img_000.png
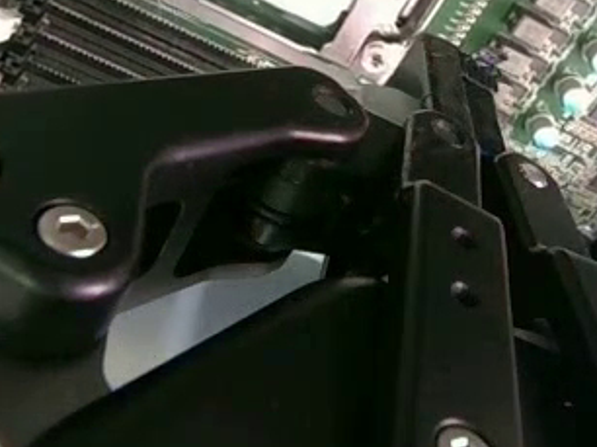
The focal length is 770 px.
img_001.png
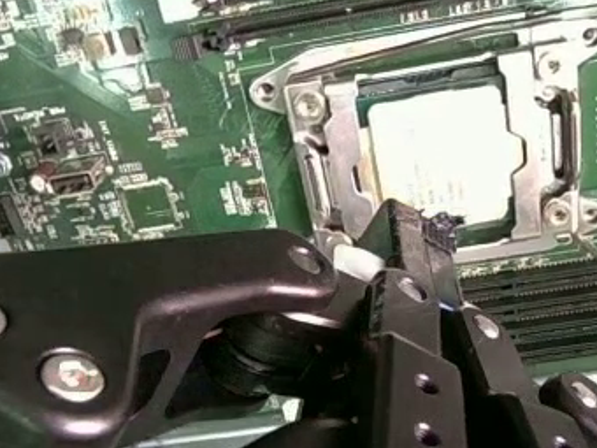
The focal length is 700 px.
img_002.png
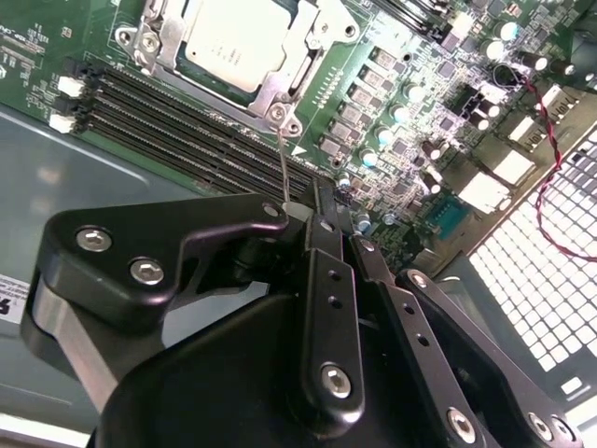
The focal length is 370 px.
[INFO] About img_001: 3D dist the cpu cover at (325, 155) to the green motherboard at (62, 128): 8 cm.
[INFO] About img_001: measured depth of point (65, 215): 23 cm.
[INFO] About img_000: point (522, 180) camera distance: 12 cm.
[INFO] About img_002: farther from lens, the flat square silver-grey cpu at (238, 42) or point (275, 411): The flat square silver-grey cpu at (238, 42).
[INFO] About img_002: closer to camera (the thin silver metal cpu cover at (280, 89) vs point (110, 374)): Point (110, 374).
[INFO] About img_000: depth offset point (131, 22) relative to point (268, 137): 12 cm.
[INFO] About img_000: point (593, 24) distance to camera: 21 cm.
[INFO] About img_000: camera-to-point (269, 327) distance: 8 cm.
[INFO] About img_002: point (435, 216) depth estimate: 23 cm.
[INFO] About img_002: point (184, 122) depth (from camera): 20 cm.
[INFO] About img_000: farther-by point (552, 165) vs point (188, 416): 17 cm.
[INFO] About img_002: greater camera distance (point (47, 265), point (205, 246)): Point (205, 246).
